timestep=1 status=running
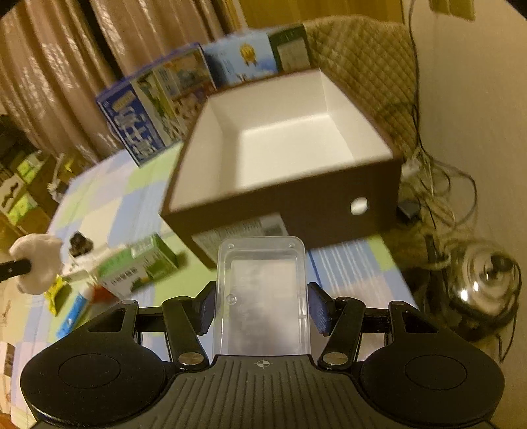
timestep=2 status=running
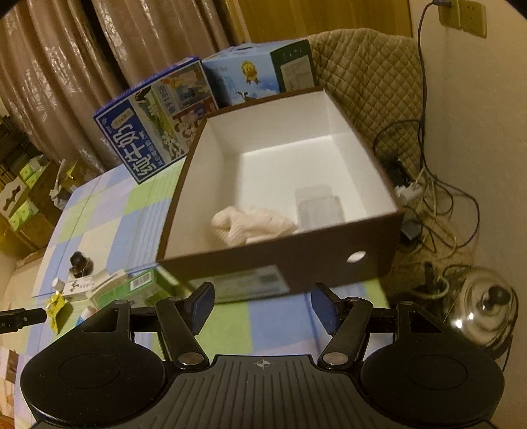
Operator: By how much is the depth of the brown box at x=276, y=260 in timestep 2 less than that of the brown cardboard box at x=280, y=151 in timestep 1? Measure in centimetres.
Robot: 21.1
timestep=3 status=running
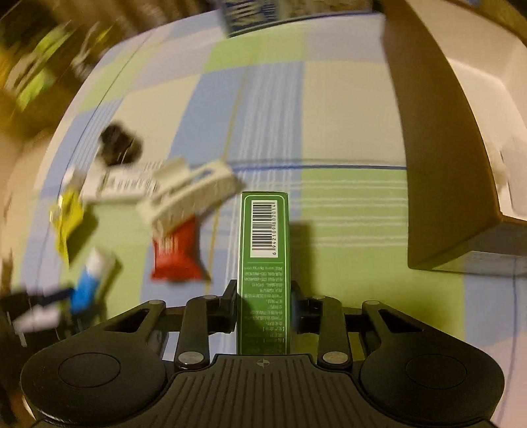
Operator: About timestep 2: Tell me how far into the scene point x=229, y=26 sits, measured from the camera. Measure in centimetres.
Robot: 101.5
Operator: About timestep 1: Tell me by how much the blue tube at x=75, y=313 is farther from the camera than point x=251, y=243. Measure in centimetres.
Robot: 17.8
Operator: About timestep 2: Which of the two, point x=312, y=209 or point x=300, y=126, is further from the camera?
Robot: point x=300, y=126
